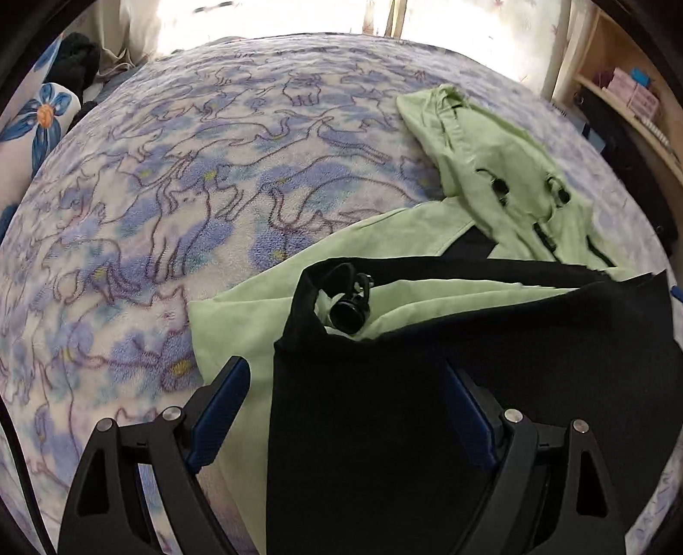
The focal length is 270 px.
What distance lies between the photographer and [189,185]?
8.05 inches

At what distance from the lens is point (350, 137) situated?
252 mm

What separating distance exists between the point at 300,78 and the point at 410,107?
0.195 meters

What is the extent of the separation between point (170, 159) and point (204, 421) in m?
0.266

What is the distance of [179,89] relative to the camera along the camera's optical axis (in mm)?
306

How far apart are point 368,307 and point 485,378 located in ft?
0.243

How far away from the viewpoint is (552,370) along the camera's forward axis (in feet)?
0.389

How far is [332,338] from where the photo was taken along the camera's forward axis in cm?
11.9

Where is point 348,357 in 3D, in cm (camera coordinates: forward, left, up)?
(12.1, -0.3, -3.8)

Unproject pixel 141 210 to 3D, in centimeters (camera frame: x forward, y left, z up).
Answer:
(18.5, 18.0, 6.3)

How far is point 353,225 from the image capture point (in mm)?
177

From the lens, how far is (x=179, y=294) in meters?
0.152

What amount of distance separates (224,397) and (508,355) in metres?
0.142

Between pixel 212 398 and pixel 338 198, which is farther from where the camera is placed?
pixel 338 198

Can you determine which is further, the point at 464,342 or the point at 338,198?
the point at 338,198

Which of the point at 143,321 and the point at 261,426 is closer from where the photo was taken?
the point at 261,426

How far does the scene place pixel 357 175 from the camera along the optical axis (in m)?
0.221
